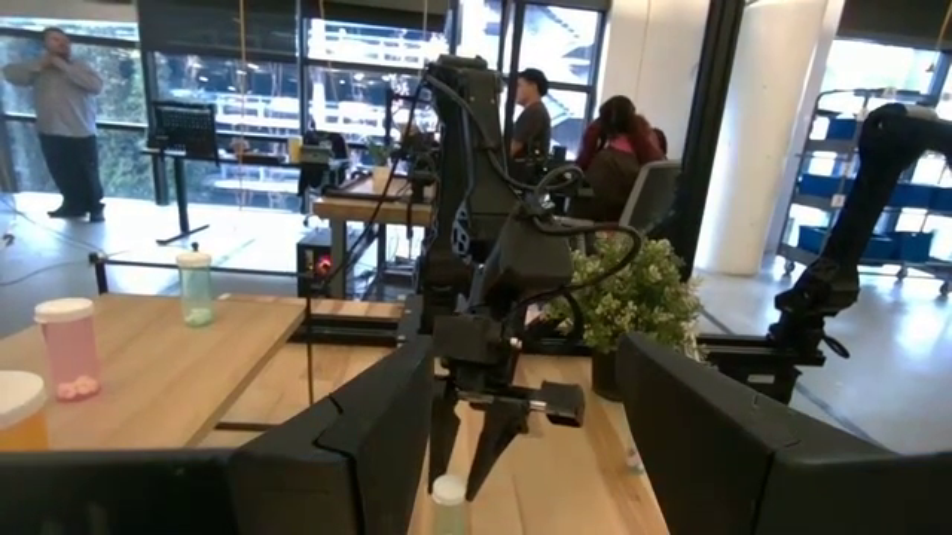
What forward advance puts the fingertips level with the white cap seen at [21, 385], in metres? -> 0.076
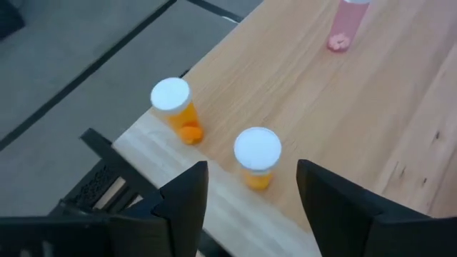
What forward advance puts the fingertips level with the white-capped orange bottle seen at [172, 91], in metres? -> 0.060
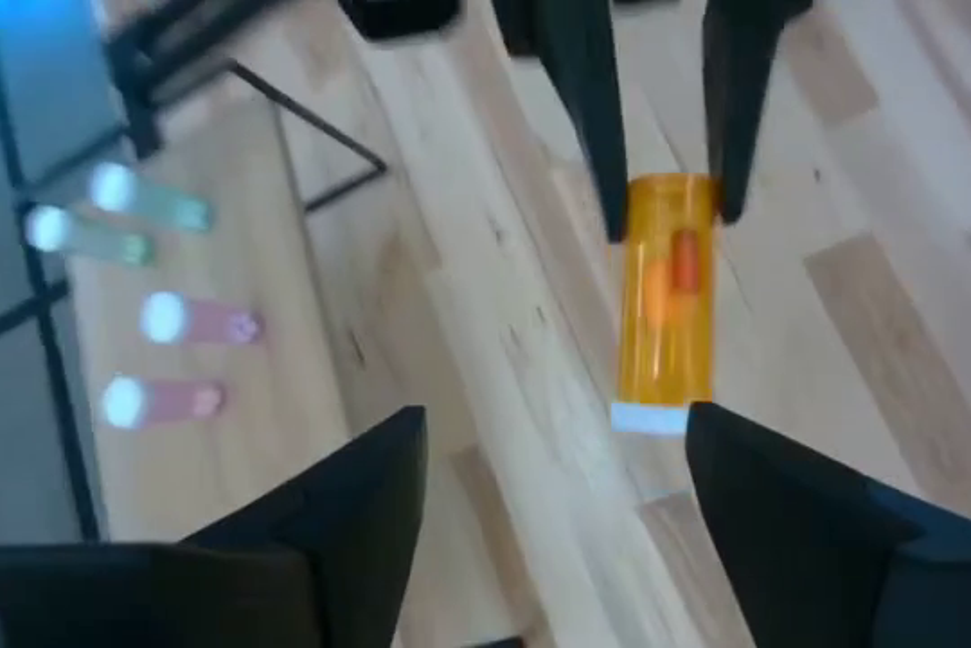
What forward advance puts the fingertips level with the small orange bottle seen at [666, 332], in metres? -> 0.029
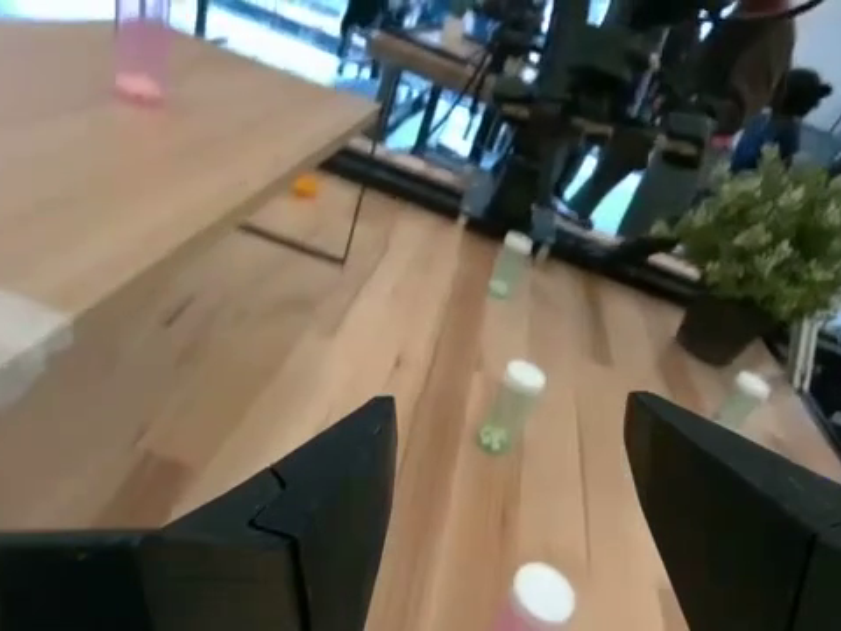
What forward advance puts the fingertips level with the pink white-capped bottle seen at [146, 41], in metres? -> 0.201
